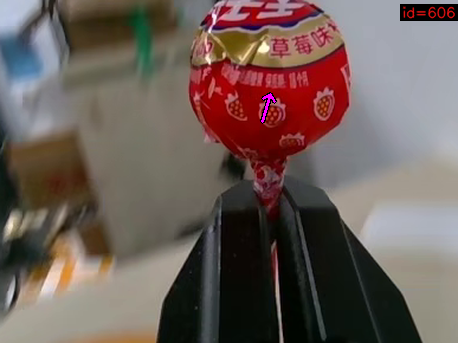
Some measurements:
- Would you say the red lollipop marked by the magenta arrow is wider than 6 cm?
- no
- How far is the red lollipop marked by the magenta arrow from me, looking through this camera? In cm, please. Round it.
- approx. 8 cm
